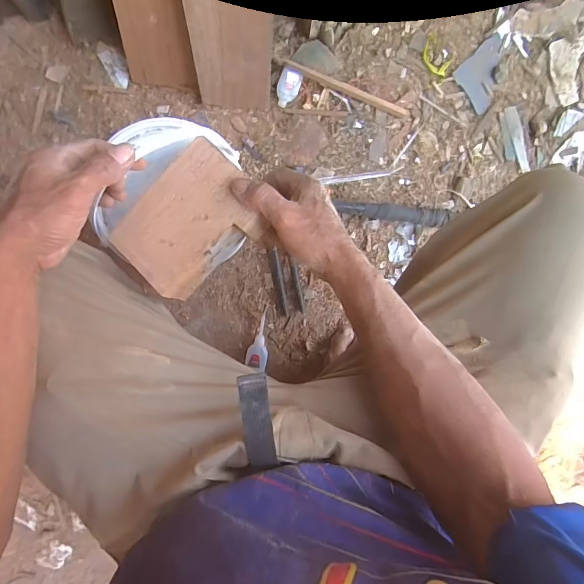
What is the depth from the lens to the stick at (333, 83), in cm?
62.3
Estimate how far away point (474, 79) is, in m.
0.643
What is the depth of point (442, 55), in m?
0.624
